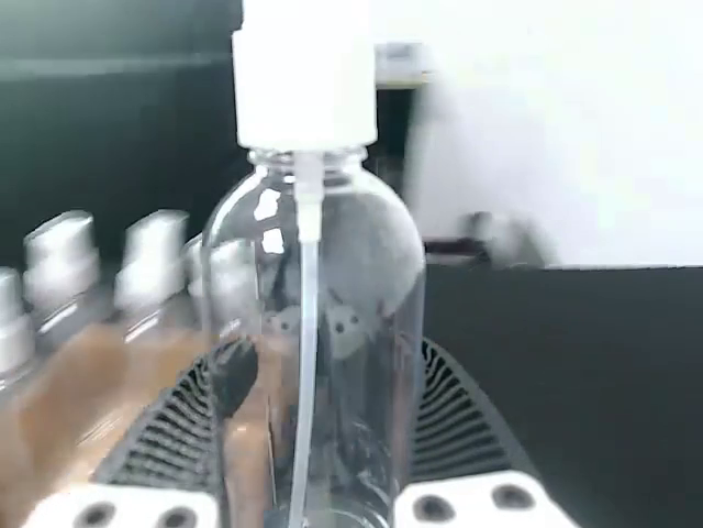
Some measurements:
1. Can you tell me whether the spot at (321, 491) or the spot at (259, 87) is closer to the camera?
The spot at (259, 87) is the nearer one.
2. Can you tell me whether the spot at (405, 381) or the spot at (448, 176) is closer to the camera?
The spot at (405, 381) is the nearer one.
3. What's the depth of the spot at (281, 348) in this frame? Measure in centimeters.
11.9 centimeters.
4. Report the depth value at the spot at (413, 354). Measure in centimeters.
Roughly 13.7 centimeters from the viewpoint.
